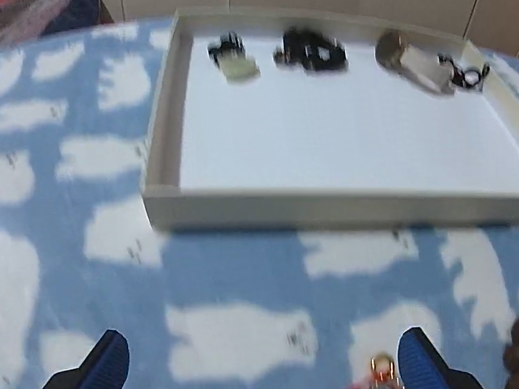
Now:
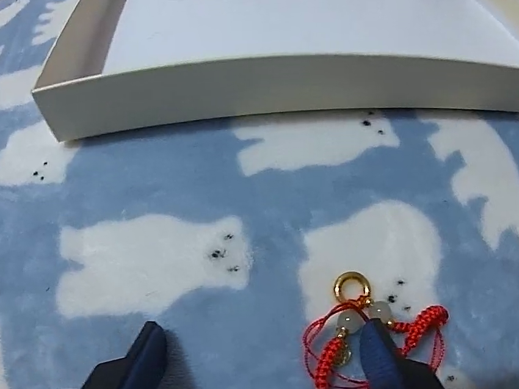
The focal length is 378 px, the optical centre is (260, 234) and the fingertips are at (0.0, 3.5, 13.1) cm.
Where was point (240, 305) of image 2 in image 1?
[309, 374]
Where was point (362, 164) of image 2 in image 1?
[392, 272]
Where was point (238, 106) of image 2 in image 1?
[302, 218]
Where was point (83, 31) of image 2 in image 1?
[162, 115]
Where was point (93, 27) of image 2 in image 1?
[166, 106]
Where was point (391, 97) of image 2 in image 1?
[416, 216]
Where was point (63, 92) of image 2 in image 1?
[170, 200]
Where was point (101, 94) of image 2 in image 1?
[203, 203]
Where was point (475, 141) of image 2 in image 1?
[473, 250]
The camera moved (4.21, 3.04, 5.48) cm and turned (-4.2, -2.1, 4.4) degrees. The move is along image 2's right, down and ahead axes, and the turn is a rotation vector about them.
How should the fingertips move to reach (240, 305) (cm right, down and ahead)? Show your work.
In image 1: (309, 374)
Lens distortion: small
With the camera's turn undone = (309, 374) rotated by (4.2, 2.1, -4.4) degrees = (331, 339)
Disparity in x = 331 - 240 = 91 px
Pixels from centre = 331 - 260 = 71 px
Depth = (focal length * move right - pixels from centre * move ahead) / disparity = (378 * 4.21 - 71 * 5.48) / 91 = (1591.38 - 389.08) / 91 = 1202.3 / 91 = 13.2 cm
Right of the camera = (x - centre x) * depth / focal length = (240 - 260) * 13.2 / 378 = -0.7 cm
Down from the camera = (y - centre y) * depth / focal length = (305 - 234) * 13.2 / 378 = 2.5 cm
Offset = (right, down, depth) - fingertips = (-0.7, 2.5, 13.2) - (0.0, 3.5, 13.1) = (-0.7, -1.0, 0.1) cm
Between the fingers? yes
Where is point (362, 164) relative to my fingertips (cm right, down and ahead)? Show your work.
In image 1: (392, 272)
Lens distortion: small
With the camera's turn undone = (392, 272) rotated by (4.2, 2.1, -4.4) degrees = (409, 234)
Disparity in y = 234 - 164 = 70 px
Pixels from centre = 234 - 234 = 0 px
Depth = (focal length * move down - pixels from centre * move ahead) / disparity = (378 * 3.04 - 0 * 5.48) / 70 = (1149.12 - 0) / 70 = 1149.12 / 70 = 16.4 cm
Right of the camera ≈ 4.6 cm
Down from the camera ≈ -3.2 cm
Offset = (right, down, depth) - fingertips = (4.6, -3.2, 16.4) - (0.0, 3.5, 13.1) = (4.6, -6.7, 3.3) cm
Between the fingers? no
